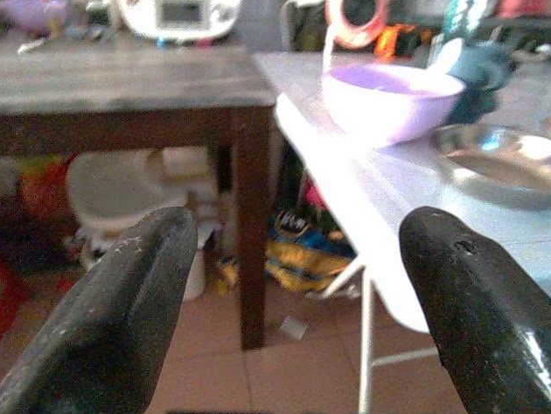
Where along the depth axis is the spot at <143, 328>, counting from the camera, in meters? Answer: Approximately 0.065 meters.
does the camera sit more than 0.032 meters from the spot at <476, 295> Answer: yep
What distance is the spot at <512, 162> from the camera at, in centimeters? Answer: It's 34.2 centimeters away.
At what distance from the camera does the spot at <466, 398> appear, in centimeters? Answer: Maybe 6.9 centimeters.
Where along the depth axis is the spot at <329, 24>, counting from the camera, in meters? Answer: It's roughly 0.830 meters from the lens.
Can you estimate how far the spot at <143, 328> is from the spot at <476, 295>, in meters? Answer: Best guess: 0.061 meters.
